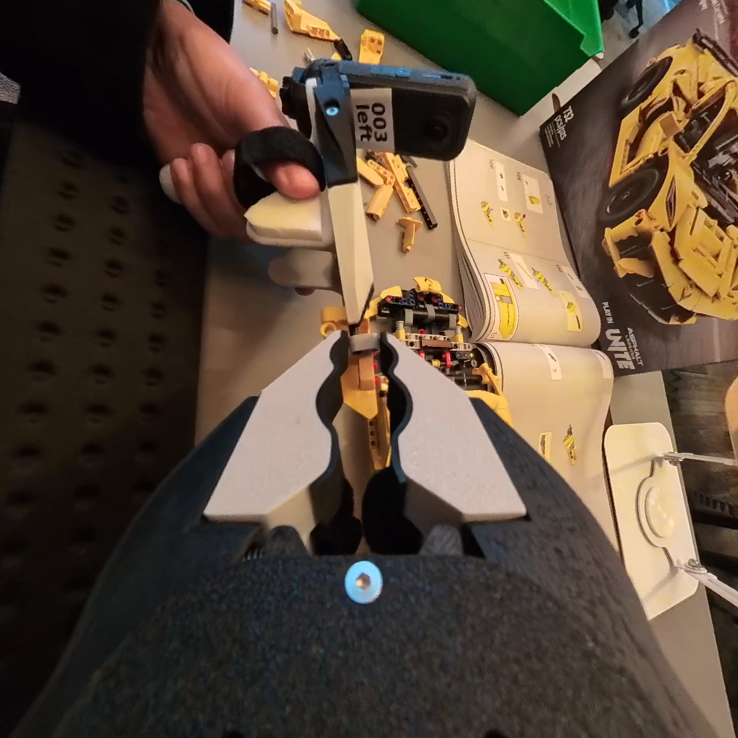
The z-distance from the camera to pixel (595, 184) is 0.41 meters.
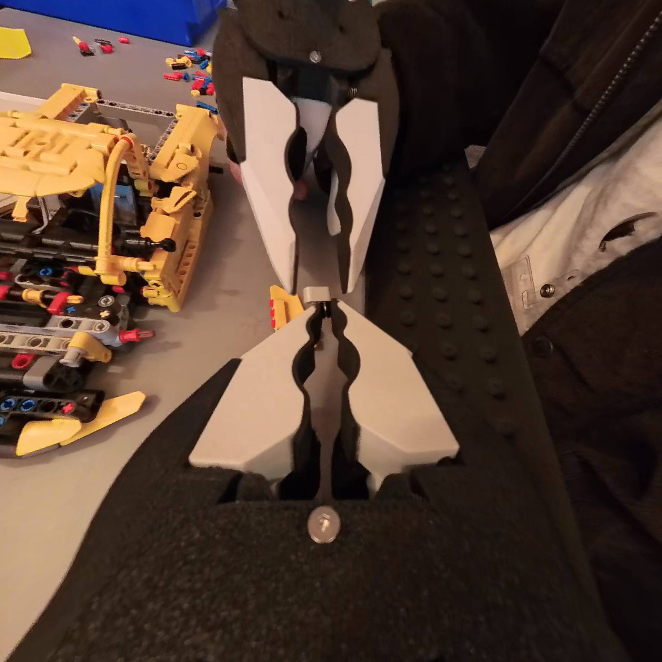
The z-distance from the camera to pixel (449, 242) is 0.22 meters.
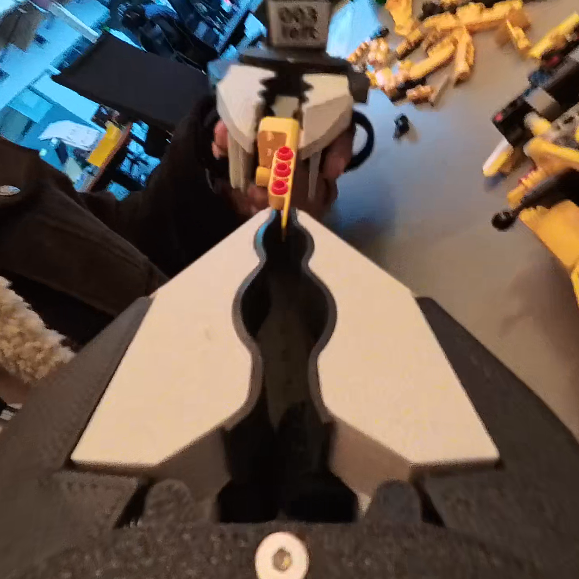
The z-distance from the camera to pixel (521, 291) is 0.19 meters.
